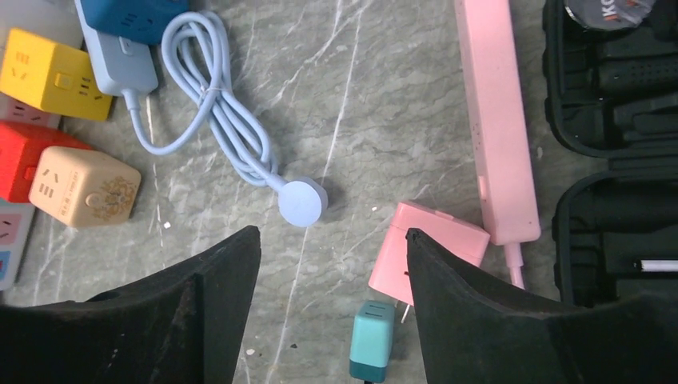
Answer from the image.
(1) If you listed the objects in the order a Hebrew reader scans a line, which comes last, the pink power strip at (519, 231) or the cube at (85, 184)?
[A] the pink power strip
[B] the cube
Solution: B
(2) Would the left-right distance between the cube at (85, 184) and the pink power strip start shrinking if the cube at (85, 184) rolled toward the right of the picture?
[A] no
[B] yes
Solution: B
